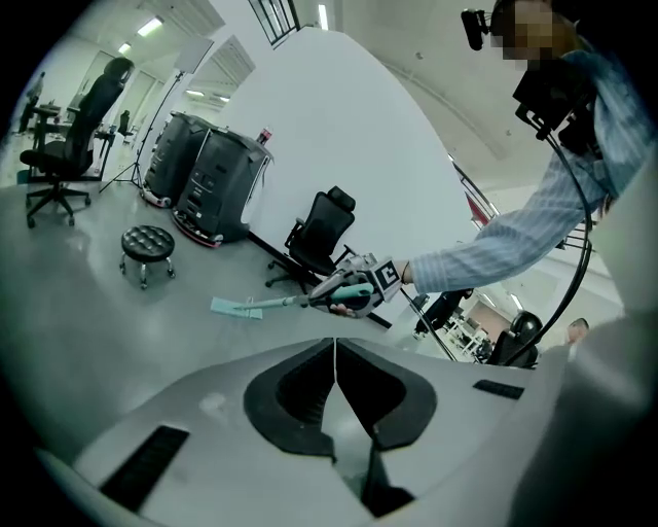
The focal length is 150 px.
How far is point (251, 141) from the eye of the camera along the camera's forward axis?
106.1cm

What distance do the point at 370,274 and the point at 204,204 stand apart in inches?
62.50

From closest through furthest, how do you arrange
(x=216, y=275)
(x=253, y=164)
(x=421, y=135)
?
(x=216, y=275), (x=253, y=164), (x=421, y=135)

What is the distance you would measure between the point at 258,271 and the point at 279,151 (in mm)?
1436

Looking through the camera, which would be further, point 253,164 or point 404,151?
point 404,151

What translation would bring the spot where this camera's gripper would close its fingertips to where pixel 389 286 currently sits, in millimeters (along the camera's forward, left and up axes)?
(172, -101, 9)

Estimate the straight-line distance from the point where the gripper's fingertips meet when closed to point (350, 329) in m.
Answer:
1.65

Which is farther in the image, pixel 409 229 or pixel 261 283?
pixel 409 229

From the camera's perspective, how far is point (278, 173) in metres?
1.67

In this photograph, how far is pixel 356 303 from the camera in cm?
29.6

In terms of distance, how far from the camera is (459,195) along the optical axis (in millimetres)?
1642

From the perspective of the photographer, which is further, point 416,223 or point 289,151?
point 416,223

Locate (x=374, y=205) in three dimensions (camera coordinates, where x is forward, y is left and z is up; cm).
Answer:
(174.8, -51.6, 69.0)

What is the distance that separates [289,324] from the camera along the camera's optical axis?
116.3cm

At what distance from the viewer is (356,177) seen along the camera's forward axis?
1.66 meters

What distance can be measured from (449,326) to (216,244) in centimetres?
858.7

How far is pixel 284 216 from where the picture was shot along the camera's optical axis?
182.2cm

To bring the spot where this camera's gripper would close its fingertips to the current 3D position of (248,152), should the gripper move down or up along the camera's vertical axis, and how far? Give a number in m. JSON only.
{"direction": "up", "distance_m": 1.009}

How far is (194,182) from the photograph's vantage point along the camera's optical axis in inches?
41.83

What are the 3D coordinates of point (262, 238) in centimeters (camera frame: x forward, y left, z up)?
(190.8, 89.2, 32.5)

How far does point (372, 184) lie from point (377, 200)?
19.2 cm

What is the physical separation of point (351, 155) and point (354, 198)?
0.51 m

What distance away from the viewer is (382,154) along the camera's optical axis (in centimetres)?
156.6

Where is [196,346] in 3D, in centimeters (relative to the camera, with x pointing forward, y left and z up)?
(58.2, 67.9, -42.0)

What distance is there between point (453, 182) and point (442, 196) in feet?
0.91

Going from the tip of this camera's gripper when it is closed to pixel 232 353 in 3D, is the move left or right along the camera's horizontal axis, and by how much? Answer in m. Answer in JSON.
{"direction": "left", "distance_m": 0.543}

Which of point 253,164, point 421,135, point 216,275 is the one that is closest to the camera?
point 216,275
